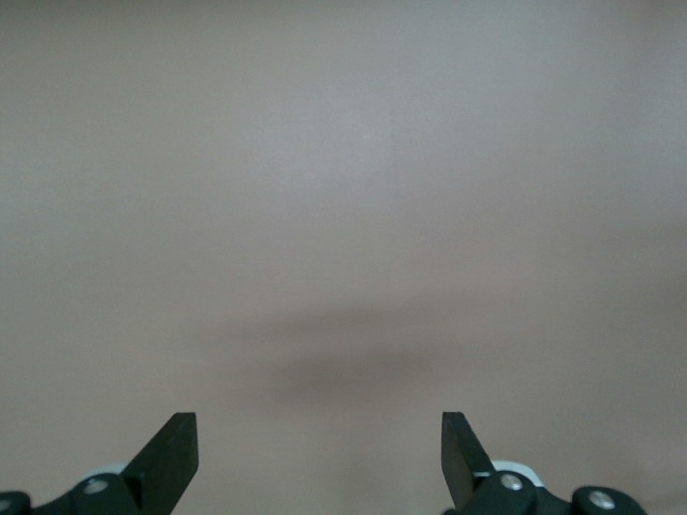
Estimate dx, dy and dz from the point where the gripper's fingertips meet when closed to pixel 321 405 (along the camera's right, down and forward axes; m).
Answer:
(-0.029, 0.157, 0.472)

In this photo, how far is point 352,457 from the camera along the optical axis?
0.648 meters

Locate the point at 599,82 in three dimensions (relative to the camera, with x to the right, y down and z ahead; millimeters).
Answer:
(352, -251, 574)

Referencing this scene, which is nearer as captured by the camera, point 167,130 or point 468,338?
point 167,130

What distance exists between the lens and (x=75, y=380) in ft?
2.062

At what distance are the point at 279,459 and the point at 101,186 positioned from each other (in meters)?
0.488

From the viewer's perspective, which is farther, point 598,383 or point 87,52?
point 598,383

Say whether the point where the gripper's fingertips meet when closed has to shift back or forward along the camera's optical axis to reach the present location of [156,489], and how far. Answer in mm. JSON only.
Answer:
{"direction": "back", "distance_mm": 44}

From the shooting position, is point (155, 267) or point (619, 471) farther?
point (619, 471)

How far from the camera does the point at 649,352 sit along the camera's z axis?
62.9cm

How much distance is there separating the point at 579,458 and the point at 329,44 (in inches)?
28.64

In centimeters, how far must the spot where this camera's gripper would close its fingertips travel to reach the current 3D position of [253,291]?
46.8

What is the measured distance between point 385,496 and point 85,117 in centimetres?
72.1

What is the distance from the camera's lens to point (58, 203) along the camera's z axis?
1.945ft

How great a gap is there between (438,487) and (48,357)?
0.634 meters

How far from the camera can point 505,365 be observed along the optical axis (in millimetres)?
630

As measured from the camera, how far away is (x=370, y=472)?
2.137 ft

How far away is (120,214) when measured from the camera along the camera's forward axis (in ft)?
1.958

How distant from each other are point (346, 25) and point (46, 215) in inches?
19.78

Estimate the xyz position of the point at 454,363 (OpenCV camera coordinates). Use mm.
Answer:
(163, 153, 629)

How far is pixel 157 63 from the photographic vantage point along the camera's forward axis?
1.862 ft

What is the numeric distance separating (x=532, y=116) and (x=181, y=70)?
19.38 inches

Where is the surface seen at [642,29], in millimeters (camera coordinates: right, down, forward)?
(404, -319, 566)

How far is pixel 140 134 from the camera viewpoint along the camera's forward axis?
0.581m

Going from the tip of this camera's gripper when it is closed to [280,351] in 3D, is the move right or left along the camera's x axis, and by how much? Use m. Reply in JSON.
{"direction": "left", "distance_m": 0.089}
